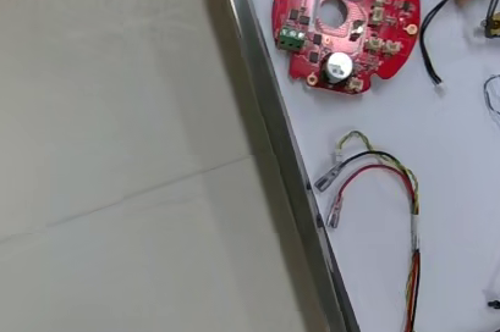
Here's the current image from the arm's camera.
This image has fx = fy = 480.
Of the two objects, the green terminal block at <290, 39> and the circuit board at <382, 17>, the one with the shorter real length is the green terminal block.
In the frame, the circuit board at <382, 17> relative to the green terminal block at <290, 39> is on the right.
